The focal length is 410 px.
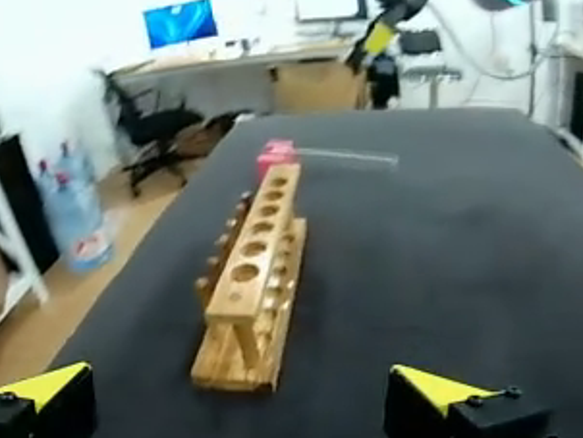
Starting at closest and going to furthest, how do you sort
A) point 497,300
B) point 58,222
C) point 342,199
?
point 497,300 → point 342,199 → point 58,222

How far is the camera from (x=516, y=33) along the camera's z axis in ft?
7.897

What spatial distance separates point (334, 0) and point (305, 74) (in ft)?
2.825

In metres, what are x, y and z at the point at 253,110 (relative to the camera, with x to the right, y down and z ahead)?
(-0.271, -0.811, 2.970)

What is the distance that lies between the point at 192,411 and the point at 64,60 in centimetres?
269.6

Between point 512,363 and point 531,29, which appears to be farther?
point 531,29

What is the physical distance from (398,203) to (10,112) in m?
2.273

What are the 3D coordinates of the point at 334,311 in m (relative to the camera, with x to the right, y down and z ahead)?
(0.041, 0.086, 0.371)

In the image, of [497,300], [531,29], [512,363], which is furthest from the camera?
[531,29]

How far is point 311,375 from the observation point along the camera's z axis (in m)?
0.309

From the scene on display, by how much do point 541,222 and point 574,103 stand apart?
2601 millimetres

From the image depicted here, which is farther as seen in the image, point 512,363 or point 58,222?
point 58,222

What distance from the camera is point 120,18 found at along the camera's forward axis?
2.722 metres

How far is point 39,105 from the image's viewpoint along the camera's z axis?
2095 mm

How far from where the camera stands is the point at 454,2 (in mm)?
2404

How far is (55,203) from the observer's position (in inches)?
63.81

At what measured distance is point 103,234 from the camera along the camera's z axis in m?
1.814

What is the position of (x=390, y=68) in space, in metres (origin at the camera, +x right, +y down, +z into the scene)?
(0.700, -1.020, 2.600)

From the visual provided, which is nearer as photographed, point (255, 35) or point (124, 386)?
point (124, 386)

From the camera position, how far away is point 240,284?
285 mm

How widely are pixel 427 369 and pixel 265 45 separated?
8.316 feet

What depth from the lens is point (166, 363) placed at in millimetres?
330

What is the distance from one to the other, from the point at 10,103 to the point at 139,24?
59.84 inches
